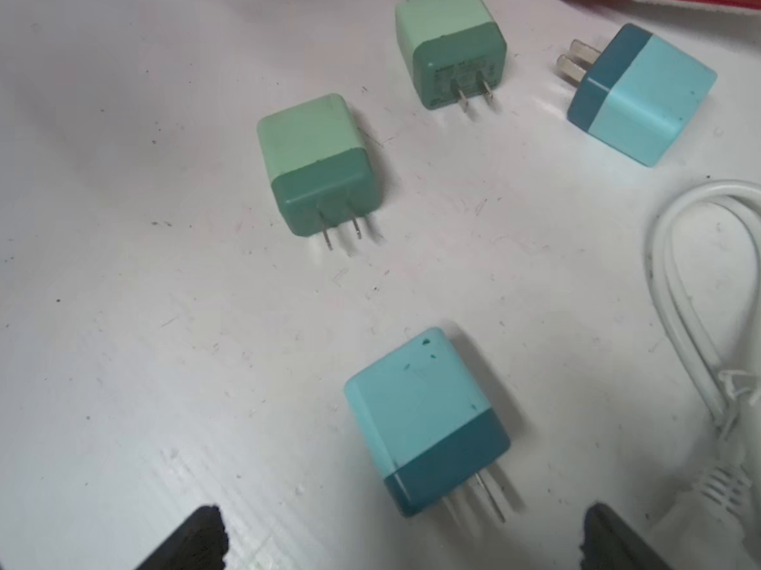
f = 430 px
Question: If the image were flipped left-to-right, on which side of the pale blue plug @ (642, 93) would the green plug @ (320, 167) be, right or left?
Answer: right

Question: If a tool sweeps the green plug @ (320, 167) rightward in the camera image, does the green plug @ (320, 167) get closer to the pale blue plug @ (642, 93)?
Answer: yes

